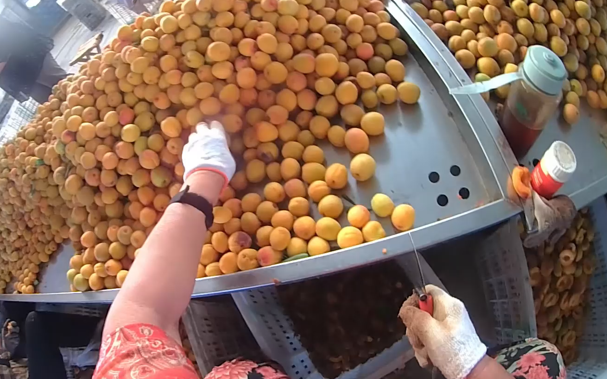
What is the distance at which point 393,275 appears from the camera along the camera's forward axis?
671 mm

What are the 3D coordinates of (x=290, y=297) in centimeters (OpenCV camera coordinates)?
(-2.9, 29.8, 74.9)

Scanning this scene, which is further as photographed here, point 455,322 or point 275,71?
point 275,71

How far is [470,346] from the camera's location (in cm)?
23.1

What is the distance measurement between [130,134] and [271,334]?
0.52 m

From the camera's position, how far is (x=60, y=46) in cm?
314.2

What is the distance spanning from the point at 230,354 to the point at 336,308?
30.0cm

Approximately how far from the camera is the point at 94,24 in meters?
2.94

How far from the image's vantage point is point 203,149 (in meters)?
0.42

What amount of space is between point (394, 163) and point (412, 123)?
92 mm

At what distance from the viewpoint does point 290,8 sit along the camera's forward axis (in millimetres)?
468

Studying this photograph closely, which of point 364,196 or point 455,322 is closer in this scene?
point 455,322

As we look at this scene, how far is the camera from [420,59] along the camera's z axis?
1.569 feet

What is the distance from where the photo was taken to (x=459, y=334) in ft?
0.79

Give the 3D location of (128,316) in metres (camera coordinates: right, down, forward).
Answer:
(-0.154, 0.116, 0.201)

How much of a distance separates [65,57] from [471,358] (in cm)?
507.6

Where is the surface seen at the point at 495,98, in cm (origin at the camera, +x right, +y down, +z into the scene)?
(37.1, -17.0, 42.9)

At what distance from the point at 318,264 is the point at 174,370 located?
0.23m

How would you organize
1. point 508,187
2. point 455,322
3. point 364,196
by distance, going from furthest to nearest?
1. point 364,196
2. point 508,187
3. point 455,322

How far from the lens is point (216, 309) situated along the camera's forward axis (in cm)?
72.4

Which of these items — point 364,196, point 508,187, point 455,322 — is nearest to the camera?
point 455,322

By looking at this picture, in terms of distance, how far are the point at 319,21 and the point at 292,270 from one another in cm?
46.5
